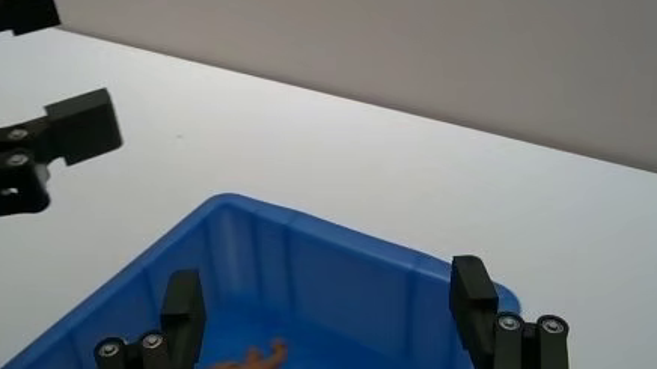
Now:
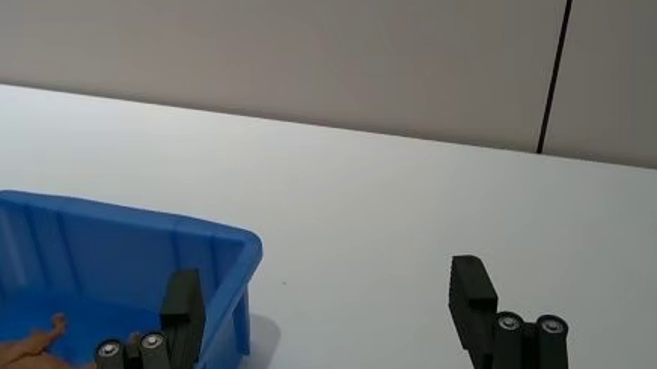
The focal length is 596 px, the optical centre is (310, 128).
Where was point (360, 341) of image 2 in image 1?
out of view
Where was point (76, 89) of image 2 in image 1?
[281, 78]
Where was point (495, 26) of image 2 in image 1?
out of view
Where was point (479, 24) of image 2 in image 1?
out of view
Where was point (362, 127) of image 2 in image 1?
[600, 154]
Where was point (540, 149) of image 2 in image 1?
out of view
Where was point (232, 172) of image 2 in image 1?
[450, 191]
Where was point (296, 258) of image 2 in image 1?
[530, 309]
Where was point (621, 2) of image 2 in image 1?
out of view
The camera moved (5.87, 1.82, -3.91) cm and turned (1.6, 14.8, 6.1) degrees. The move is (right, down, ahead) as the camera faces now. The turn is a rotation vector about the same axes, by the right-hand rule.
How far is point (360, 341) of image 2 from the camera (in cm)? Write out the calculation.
In image 1: out of view, so can't triangulate
Depth ~ 35.1 cm
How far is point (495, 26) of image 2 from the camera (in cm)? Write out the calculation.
In image 1: out of view, so can't triangulate
Depth ~ 48.9 cm
